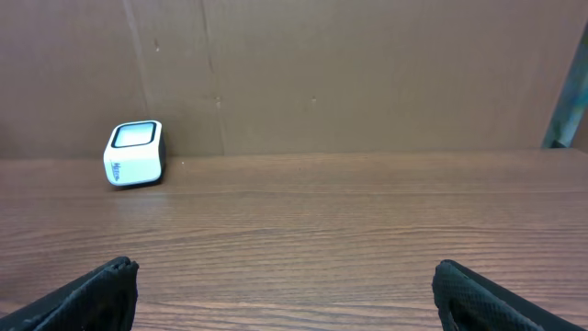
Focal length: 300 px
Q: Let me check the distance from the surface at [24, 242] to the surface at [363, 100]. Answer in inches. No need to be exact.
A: It's about 23 inches.
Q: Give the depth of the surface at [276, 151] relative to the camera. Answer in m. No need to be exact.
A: The camera is 0.65 meters from the surface at [276, 151].
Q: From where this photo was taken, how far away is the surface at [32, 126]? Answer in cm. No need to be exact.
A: I'd estimate 65 centimeters.
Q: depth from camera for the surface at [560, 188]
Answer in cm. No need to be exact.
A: 48 centimeters or so.
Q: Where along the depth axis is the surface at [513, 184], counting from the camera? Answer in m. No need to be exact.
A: Roughly 0.49 meters from the viewpoint.
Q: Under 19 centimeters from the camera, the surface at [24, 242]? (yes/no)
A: no
